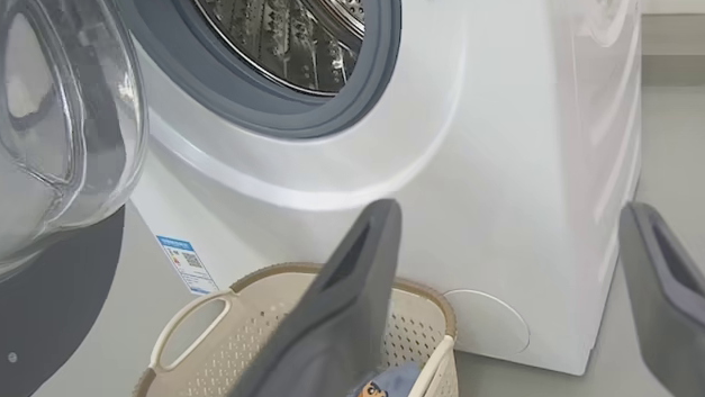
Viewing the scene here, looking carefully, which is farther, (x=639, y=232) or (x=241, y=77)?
(x=241, y=77)

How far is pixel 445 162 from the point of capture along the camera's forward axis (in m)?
0.491

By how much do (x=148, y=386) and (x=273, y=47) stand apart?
40.9 cm

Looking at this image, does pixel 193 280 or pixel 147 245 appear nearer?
pixel 193 280

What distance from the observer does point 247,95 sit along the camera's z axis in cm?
64.6

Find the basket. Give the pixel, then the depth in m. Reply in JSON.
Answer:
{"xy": [201, 387], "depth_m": 0.664}

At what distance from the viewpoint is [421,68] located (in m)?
0.470

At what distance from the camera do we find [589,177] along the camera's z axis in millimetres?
505

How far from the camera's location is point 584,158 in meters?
0.478

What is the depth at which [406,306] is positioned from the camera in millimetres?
626

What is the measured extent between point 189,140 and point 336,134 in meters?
0.212

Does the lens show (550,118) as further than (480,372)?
No

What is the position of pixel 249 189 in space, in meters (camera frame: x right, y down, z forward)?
(-0.115, -0.011, 0.683)

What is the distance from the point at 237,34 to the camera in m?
0.715

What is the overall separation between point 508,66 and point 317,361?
36.6cm

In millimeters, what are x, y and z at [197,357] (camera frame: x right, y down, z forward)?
(-162, 171, 662)

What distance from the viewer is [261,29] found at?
0.743m

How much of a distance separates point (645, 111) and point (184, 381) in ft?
3.003
